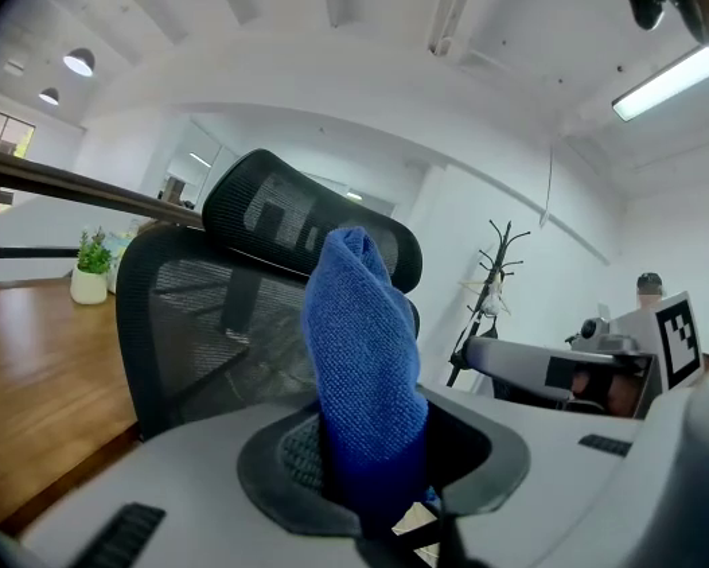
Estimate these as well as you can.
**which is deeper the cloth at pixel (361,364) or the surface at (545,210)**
the surface at (545,210)

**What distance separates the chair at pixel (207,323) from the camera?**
approx. 0.24 metres

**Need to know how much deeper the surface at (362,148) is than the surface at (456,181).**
approx. 1.77 metres

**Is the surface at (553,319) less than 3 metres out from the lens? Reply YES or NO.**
YES

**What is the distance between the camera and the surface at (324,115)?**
approx. 1.48 metres

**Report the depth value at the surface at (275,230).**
approx. 0.27 metres

